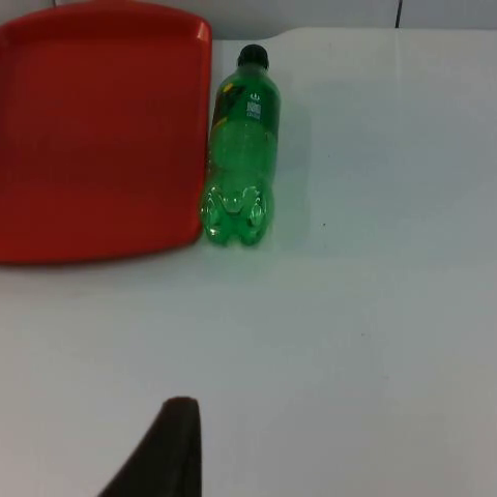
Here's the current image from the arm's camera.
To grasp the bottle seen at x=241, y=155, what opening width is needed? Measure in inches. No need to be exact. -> approx. 2 in
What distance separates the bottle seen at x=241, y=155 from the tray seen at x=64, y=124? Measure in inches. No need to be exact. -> approx. 9 in
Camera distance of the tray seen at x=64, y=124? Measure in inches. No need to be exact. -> approx. 25 in
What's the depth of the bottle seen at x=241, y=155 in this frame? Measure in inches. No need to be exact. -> approx. 20 in
